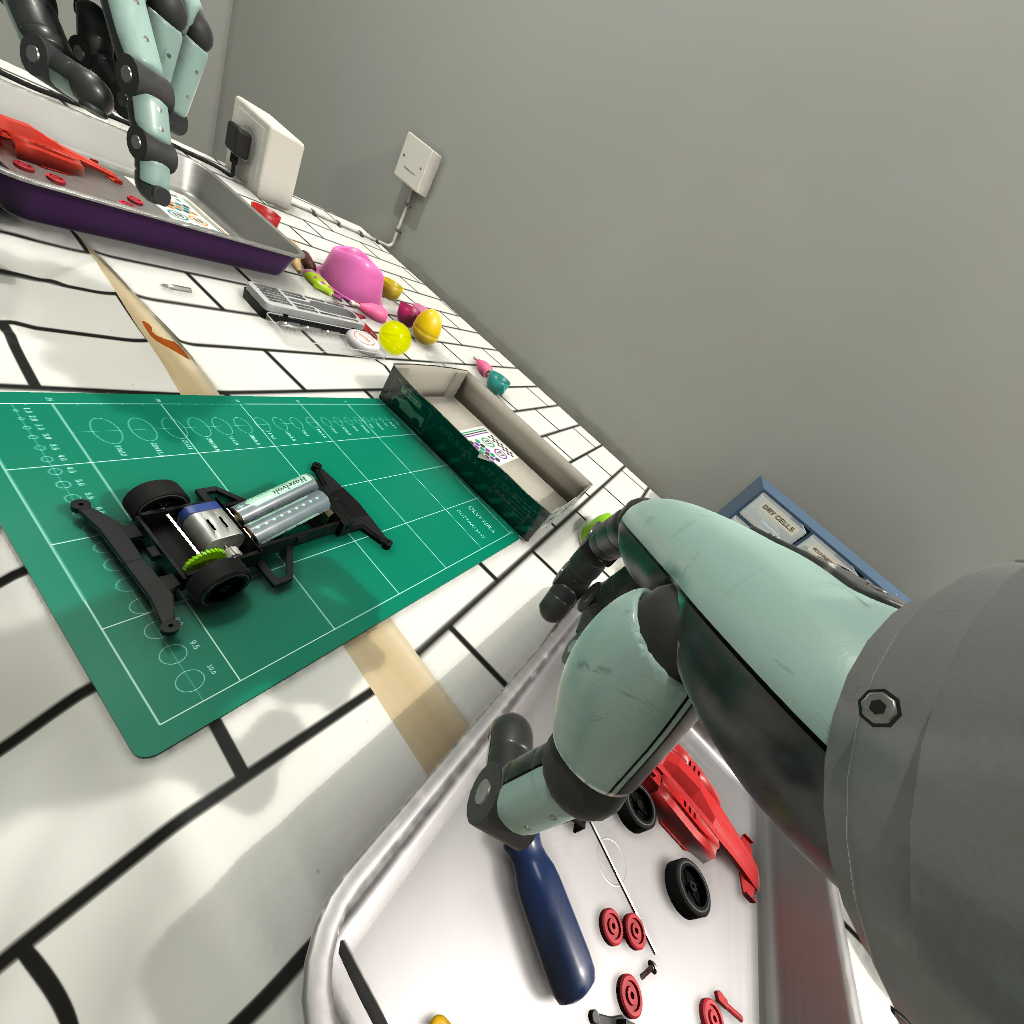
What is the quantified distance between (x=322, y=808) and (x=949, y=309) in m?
0.905

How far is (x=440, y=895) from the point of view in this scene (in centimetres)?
16.9

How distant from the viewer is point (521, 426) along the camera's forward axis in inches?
20.63

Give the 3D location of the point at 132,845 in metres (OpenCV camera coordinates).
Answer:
(-0.134, 0.118, 0.140)

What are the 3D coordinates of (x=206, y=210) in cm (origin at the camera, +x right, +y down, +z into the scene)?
(-41.1, -40.6, 53.2)

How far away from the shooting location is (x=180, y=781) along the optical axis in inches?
5.96

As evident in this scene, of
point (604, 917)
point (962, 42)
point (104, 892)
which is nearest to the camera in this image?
point (104, 892)

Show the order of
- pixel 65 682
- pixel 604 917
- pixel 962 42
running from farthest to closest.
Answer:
1. pixel 962 42
2. pixel 604 917
3. pixel 65 682

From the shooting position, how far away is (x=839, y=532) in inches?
26.86

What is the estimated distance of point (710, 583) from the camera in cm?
7.5

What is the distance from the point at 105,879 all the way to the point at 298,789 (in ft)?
0.195

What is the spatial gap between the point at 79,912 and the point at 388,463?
11.52 inches

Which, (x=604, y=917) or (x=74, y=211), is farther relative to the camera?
(x=74, y=211)

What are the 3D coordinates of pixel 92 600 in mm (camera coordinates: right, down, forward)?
(-184, 39, 173)

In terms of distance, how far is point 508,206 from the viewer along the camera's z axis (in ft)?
2.740

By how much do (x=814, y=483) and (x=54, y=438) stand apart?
0.902m

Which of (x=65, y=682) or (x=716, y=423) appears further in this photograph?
(x=716, y=423)

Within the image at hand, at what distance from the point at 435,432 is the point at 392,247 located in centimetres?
86.5

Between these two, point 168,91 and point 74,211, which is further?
point 74,211

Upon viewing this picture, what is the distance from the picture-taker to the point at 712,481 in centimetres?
76.2

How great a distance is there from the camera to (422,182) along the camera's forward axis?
89.1 cm

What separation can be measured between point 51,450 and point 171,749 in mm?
173

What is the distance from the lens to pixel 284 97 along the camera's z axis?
3.492ft
